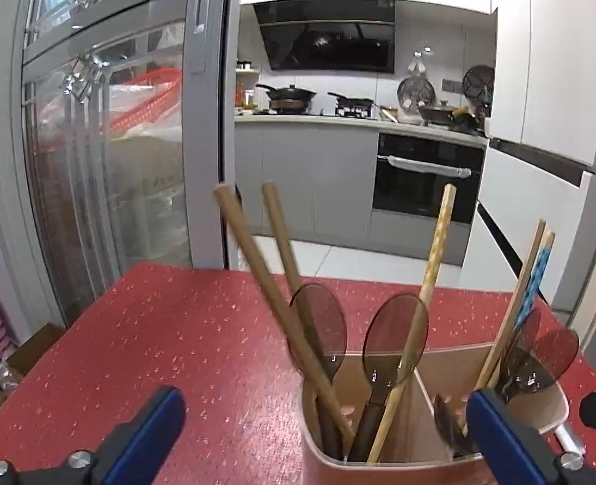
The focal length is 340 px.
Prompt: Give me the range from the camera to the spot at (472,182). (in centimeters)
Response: 167.0 centimeters.

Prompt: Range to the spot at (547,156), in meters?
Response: 0.595 meters.

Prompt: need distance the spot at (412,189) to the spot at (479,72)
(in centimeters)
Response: 104.2 centimeters.

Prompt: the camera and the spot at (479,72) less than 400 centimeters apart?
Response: Yep.

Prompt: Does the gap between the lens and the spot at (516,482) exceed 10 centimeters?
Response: Nope.

